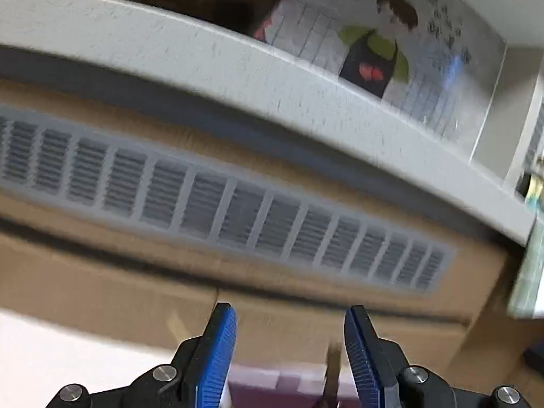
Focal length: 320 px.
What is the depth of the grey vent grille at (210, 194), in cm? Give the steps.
True size ≈ 7.5 cm
Opposite edges: (197, 243), (219, 162)
Apparent size = √((219 − 197)² + (243 − 162)²) = 84 px
Depth = focal length × true size / apparent size = 320 × 7.5 / 84 = 28.6 cm
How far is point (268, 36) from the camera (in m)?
0.72
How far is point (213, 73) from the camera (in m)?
0.21
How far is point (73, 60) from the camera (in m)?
0.18
